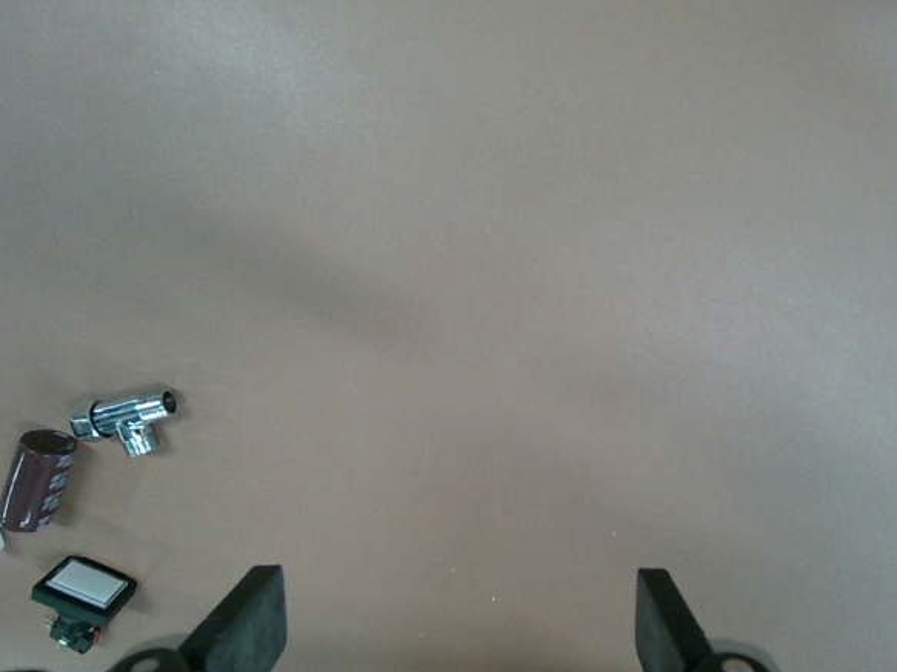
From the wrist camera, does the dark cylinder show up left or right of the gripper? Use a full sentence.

To reach the dark cylinder, the hand has to go left.

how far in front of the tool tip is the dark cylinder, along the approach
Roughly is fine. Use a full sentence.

The approach-axis offset between the TCP and the dark cylinder is 8 inches.

